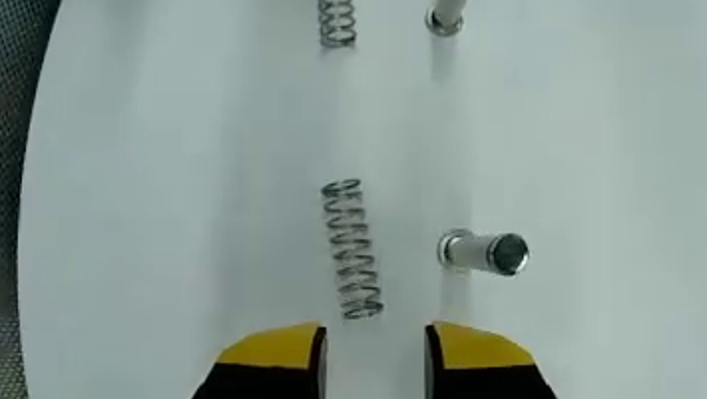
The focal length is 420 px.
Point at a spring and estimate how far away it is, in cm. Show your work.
Location: (341, 196)
Opposite edges: (340, 182), (363, 316)
Size in pixels = √((363 − 340)² + (316 − 182)²) = 136 px
Physical size ≈ 5.2 cm
Depth = focal length × physical size ÷ size in pixels = 420 × 5.2 ÷ 136 = 16.1 cm
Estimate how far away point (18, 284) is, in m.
0.149
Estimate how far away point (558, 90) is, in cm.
17.6
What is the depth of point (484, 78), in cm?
17.6
